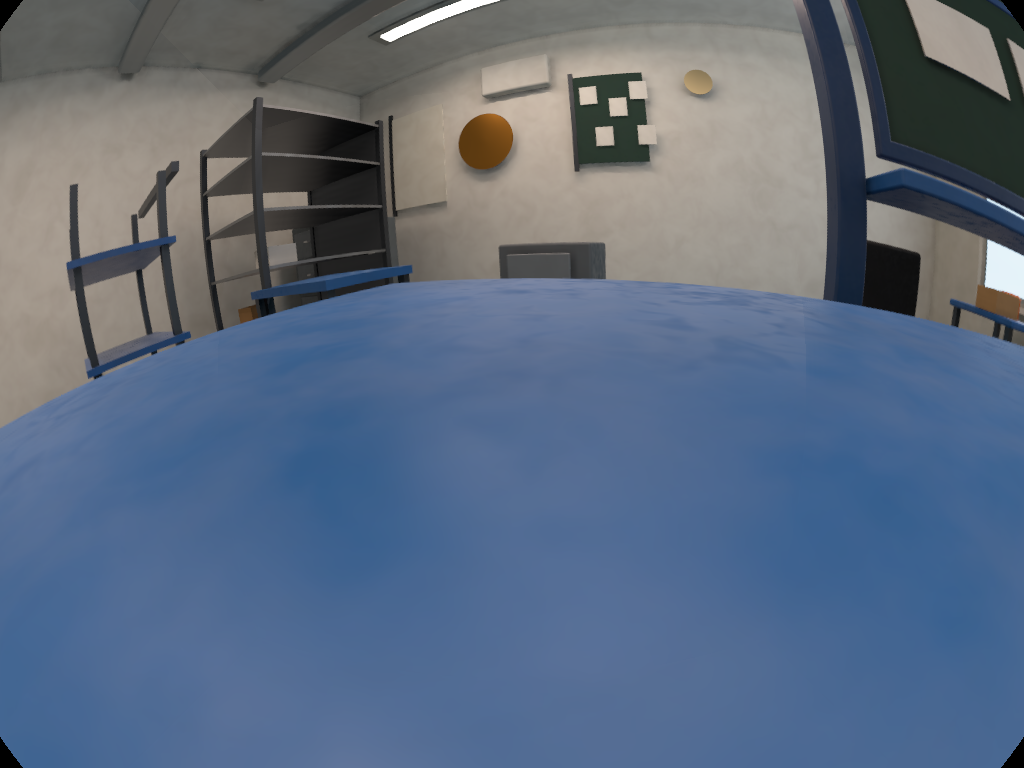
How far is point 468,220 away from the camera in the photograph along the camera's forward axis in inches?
200.31

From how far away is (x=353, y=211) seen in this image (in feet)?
10.453

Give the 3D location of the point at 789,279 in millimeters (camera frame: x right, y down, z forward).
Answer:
(3388, -1276, 3582)

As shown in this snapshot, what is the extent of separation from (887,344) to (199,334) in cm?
535.1

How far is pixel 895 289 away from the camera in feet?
3.154

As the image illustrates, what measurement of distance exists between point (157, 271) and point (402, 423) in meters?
5.105

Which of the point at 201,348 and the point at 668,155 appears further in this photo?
the point at 668,155

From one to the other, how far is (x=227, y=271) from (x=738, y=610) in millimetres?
5467

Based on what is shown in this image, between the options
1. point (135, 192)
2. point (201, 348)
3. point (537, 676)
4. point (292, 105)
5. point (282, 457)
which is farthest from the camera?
point (292, 105)

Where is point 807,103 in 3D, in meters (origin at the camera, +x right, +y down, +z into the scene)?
(3.591, -3.408, 2.604)

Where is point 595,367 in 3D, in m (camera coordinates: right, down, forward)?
(0.025, -0.005, 0.111)

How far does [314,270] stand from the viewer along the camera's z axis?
394.9 centimetres

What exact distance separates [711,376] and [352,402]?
10.2cm

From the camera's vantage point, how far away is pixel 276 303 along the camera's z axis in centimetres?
456.2

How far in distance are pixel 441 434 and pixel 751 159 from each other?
5.061m

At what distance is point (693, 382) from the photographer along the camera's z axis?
0.315 feet

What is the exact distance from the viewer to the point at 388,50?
357.8 cm

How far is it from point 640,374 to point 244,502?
4.02 inches

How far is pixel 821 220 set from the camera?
3.126 m

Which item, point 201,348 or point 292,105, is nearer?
point 201,348

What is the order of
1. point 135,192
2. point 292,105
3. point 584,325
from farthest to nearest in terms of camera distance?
point 292,105 → point 135,192 → point 584,325

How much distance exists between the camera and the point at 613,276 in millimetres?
4557

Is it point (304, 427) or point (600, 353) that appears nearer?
point (304, 427)
